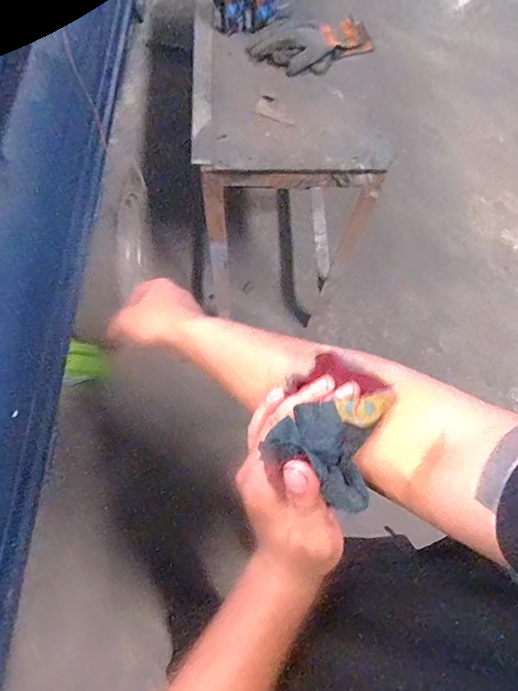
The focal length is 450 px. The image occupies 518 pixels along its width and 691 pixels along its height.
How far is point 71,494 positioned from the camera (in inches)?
50.49

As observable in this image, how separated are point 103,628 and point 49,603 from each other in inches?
6.33

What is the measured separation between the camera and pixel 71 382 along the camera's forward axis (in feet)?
4.212

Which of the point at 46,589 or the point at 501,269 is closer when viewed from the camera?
the point at 46,589

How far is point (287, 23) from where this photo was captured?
0.926 m

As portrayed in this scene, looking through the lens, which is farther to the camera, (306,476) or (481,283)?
(481,283)

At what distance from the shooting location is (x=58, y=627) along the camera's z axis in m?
1.206

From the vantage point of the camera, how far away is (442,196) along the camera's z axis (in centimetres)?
160.8

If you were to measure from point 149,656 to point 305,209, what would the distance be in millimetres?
1245

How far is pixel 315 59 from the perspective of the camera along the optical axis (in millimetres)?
909

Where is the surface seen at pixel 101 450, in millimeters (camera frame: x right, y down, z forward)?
(-463, 308, 1315)

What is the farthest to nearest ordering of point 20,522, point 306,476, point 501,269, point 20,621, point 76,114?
point 501,269, point 20,621, point 76,114, point 20,522, point 306,476

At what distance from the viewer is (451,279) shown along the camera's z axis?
165.5cm

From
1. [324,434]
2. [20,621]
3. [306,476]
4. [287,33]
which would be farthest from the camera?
[20,621]

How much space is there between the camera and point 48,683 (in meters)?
1.156

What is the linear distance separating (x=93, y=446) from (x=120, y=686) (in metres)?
0.638

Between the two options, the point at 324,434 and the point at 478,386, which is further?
the point at 478,386

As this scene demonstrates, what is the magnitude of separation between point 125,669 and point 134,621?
111 mm

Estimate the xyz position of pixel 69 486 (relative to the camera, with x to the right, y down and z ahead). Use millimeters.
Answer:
(-545, 404, 1284)

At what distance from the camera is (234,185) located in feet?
2.850

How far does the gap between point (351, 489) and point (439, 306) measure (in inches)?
60.78

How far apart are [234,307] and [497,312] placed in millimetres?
1132

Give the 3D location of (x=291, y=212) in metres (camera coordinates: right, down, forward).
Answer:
(0.066, -0.270, 0.905)
